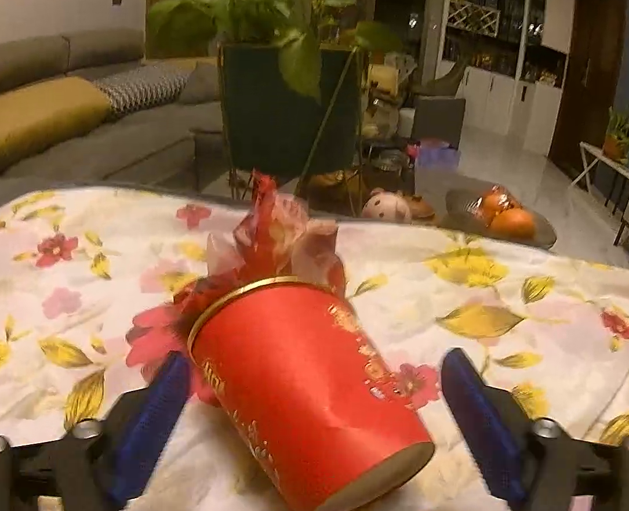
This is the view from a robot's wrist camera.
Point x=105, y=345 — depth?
about 16.8 cm
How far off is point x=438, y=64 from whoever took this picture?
about 390.6 cm
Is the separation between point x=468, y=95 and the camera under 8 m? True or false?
true
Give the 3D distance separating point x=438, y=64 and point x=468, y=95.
about 54.1 cm
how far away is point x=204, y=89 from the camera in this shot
about 169.2 cm
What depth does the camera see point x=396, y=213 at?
about 48.1 cm
